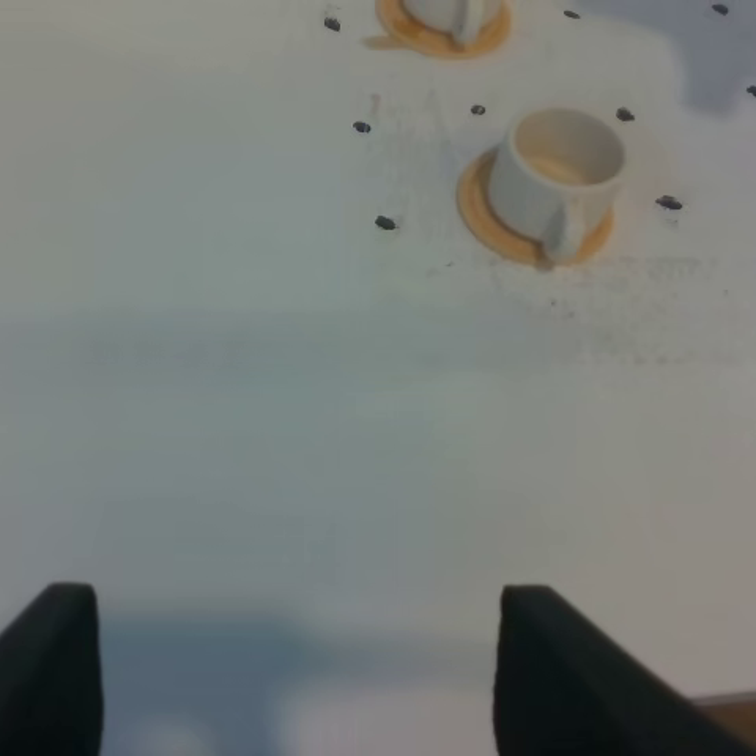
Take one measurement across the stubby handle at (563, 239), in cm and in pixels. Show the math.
Real span ≈ 2.9 cm
Endpoints: (552, 262), (580, 206)
Span in the image = √((580 − 552)² + (262 − 206)²) = 63 px
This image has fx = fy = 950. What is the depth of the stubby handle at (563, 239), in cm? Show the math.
Depth = focal length × real span ÷ span in the image = 950 × 2.9 ÷ 63 = 43.7 cm
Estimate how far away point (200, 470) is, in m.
0.370
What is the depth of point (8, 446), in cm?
36.9
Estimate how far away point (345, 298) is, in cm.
42.2
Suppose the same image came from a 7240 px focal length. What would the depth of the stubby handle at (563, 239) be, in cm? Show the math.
Depth = focal length × real span ÷ span in the image = 7240 × 2.9 ÷ 63 = 333.3 cm
